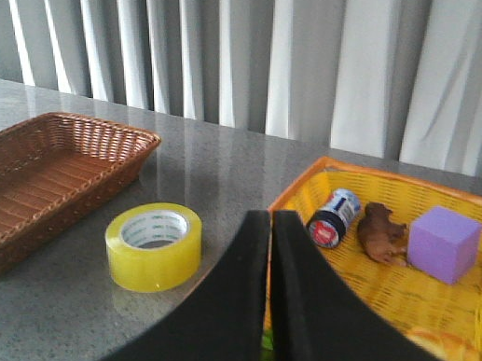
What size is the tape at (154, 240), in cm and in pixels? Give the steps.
Physical size ≈ 10.8 cm
Edges: (107, 247), (200, 247)
Size in pixels = 200 − 107 = 93 px
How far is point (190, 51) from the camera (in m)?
0.935
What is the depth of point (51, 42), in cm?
110.5
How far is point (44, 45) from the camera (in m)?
1.102
